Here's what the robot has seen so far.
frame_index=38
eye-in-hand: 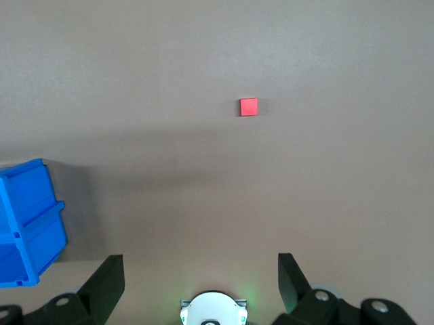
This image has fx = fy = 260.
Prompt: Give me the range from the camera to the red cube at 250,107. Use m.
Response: That's 0.557m.

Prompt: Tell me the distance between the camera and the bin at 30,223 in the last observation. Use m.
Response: That's 0.553m.

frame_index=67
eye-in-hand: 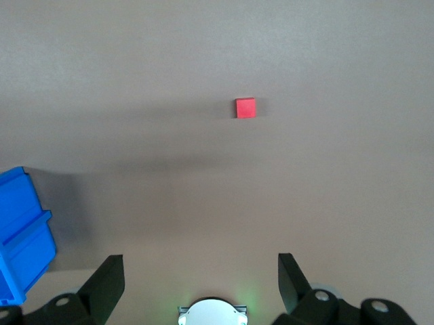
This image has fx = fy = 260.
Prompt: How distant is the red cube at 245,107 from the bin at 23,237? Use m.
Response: Around 0.527m, point to point.

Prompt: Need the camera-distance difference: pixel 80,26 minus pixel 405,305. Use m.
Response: Estimated -0.199m.

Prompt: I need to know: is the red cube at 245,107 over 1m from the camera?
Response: nope

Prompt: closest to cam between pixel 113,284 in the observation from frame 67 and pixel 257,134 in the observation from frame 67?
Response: Pretty sure it's pixel 113,284 in the observation from frame 67.

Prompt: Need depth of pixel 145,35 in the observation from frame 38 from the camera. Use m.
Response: 0.554m.

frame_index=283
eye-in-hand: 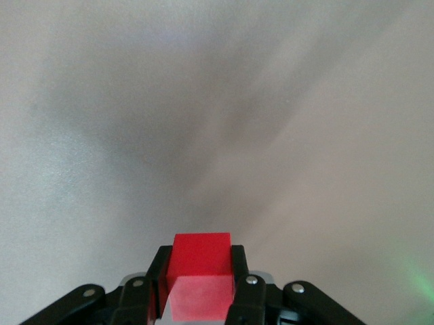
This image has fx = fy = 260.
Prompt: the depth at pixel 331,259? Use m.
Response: Around 0.340m.

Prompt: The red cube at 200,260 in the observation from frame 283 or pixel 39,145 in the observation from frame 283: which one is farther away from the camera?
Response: It would be pixel 39,145 in the observation from frame 283.

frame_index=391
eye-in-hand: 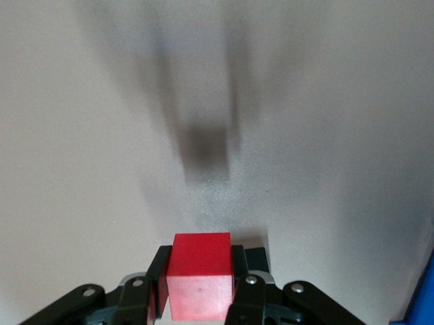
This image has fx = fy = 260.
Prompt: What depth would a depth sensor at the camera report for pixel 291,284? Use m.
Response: 0.112m.

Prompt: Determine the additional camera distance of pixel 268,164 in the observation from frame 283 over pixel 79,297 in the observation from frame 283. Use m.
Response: 0.144m behind.

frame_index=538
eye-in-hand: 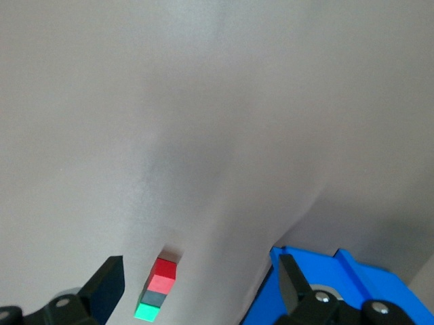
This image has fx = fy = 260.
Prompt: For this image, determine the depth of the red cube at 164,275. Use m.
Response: Maybe 0.408m.

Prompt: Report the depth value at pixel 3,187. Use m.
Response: About 0.369m.

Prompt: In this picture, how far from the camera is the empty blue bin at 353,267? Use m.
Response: About 0.413m from the camera.

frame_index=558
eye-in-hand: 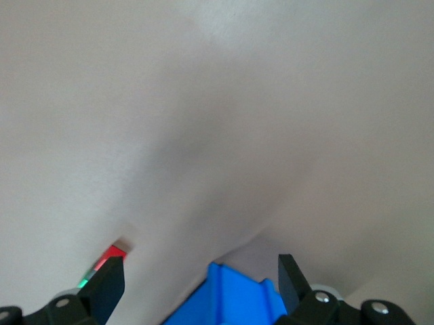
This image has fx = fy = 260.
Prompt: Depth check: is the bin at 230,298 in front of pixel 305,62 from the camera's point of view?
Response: nope

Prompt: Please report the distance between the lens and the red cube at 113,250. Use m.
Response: Looks like 0.486m.

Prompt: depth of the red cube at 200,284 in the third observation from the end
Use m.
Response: I'd estimate 0.136m.

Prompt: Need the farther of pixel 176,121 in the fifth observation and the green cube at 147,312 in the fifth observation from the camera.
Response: The green cube at 147,312 in the fifth observation.

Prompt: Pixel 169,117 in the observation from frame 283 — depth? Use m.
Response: Depth: 0.211m.

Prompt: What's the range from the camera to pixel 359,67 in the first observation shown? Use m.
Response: Estimated at 0.556m.

